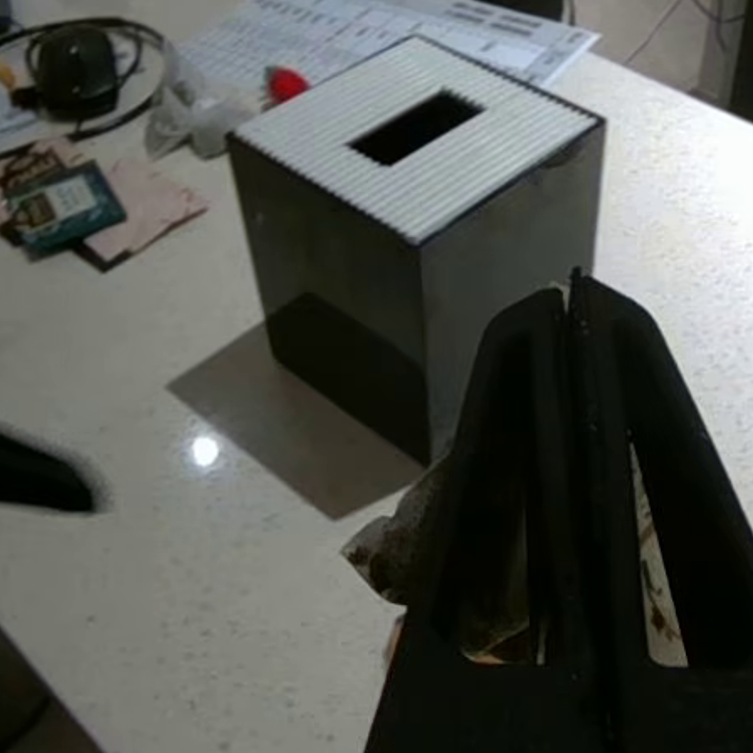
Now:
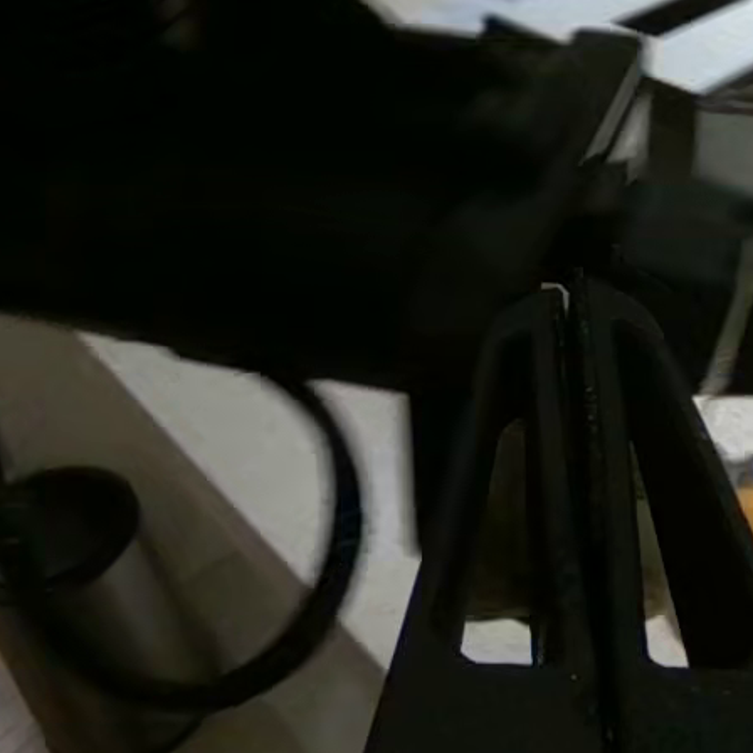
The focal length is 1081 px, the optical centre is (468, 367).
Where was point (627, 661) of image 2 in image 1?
on the gripper
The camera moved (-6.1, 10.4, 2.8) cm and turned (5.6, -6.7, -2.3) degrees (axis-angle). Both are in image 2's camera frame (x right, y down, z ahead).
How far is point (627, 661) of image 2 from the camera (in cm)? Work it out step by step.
In image 1: it moves with the camera, so can't triangulate
Depth by eye ≈ 8.2 cm
